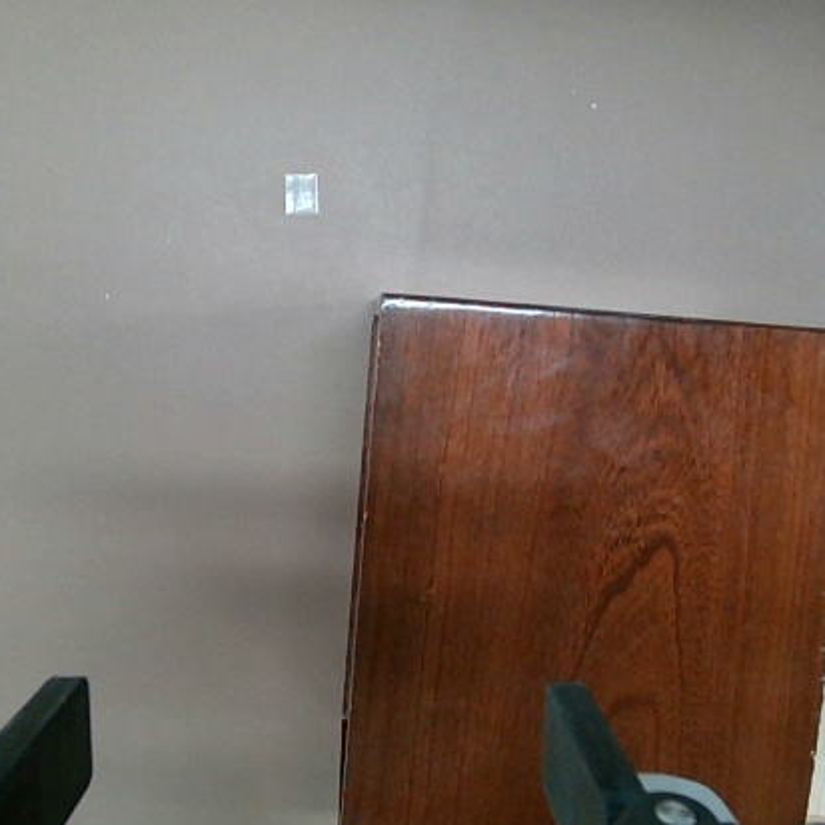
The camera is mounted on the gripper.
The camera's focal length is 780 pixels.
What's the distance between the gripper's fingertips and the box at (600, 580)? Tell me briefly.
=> Looks like 10.8 in.
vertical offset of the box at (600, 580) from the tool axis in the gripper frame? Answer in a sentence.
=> Go 1.9 in down.
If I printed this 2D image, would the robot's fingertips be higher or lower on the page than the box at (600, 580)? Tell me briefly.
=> The robot's fingertips are lower in the 2D image.
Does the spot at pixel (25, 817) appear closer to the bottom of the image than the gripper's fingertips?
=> Yes.
